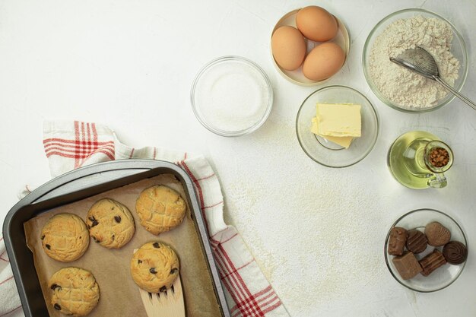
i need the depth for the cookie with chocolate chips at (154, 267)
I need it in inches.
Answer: Depth: 31.3 in.
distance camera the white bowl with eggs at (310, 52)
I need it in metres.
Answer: Depth: 0.842 m.
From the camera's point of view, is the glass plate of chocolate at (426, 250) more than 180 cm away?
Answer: nope
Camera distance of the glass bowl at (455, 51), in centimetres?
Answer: Roughly 86.4 cm from the viewpoint.
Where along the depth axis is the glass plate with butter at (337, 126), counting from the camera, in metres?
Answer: 0.835 m or so.
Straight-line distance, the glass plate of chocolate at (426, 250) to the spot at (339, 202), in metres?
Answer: My estimate is 0.135 m.
